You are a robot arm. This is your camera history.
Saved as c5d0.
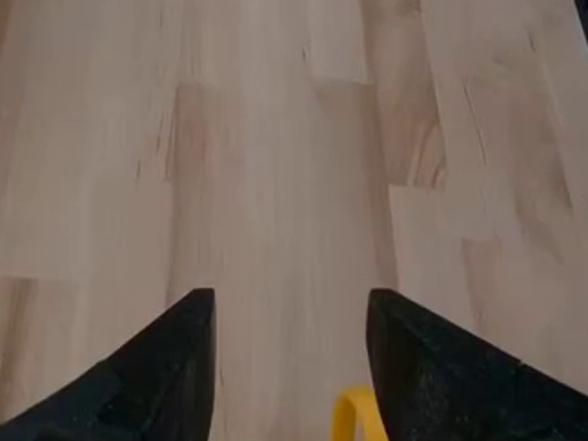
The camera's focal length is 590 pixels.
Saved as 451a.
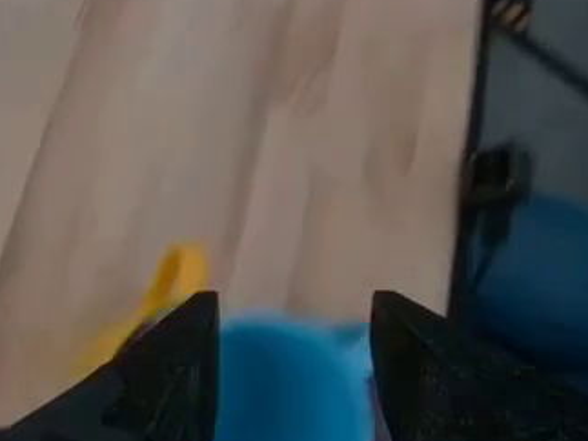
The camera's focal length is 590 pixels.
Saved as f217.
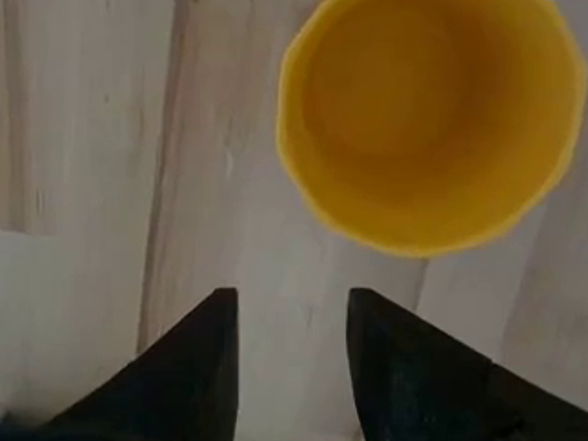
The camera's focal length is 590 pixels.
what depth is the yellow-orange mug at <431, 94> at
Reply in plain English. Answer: Measured from the camera, the yellow-orange mug at <431, 94> is 25.7 centimeters away.
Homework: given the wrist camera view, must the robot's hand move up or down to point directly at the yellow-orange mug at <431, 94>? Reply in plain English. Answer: From the wrist cam's viewpoint, getting the tool on the yellow-orange mug at <431, 94> means going up.
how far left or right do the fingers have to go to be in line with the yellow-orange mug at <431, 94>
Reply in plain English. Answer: The side offset from the fingertips to the yellow-orange mug at <431, 94> works out to 7.0 centimeters right.
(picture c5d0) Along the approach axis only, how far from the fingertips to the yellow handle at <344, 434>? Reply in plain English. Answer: Along the gripper's pointing direction, the yellow handle at <344, 434> lies ahead of the fingertips by 11.7 centimeters.
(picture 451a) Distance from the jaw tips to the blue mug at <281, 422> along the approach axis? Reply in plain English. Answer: The along-axis distance from the fingertips to the blue mug at <281, 422> works out to 9.2 centimeters.
